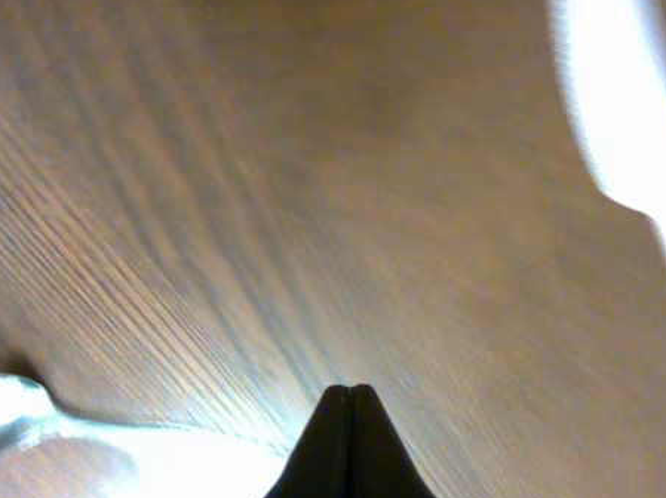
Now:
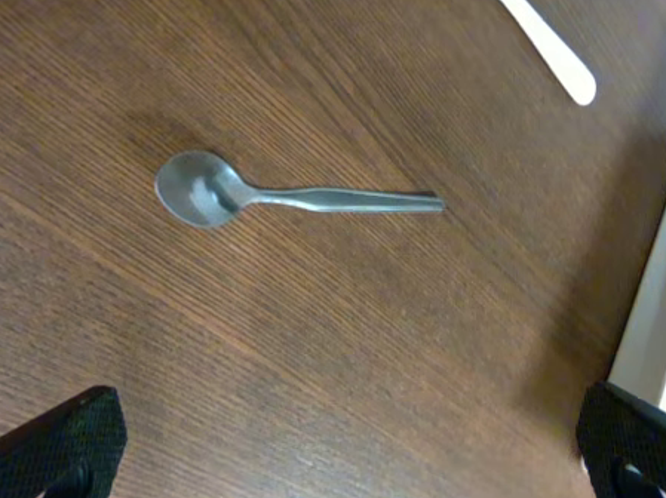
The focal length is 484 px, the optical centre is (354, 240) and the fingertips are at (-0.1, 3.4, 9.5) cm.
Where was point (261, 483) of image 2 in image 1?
out of view
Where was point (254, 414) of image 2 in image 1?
out of view
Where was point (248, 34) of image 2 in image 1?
[132, 207]
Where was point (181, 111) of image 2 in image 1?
out of view
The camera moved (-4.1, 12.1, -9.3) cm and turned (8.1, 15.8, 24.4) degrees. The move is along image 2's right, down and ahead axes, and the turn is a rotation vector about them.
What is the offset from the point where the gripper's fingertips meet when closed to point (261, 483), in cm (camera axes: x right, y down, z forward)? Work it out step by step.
Match in image 1: out of view, so can't triangulate
Estimated depth ≈ 19.2 cm
Right of the camera ≈ -3.7 cm
Down from the camera ≈ 9.8 cm
From the fingertips = (right, down, depth) - fingertips = (-3.7, 9.8, 19.2) - (-0.1, 3.4, 9.5) = (-3.6, 6.4, 9.7) cm
Would the fingertips close on that exact spot? no
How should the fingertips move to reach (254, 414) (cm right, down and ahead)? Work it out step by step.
Match in image 1: out of view, so can't triangulate
Estimated depth ≈ 19.1 cm
Right of the camera = (x - centre x) · depth / focal length = (254 - 354) · 19.1 / 484 = -3.9 cm
Down from the camera = (y - centre y) · depth / focal length = (414 - 240) · 19.1 / 484 = 6.9 cm
From the fingertips = (right, down, depth) - fingertips = (-3.9, 6.9, 19.1) - (-0.1, 3.4, 9.5) = (-3.8, 3.5, 9.6) cm
Would the fingertips close on that exact spot? no
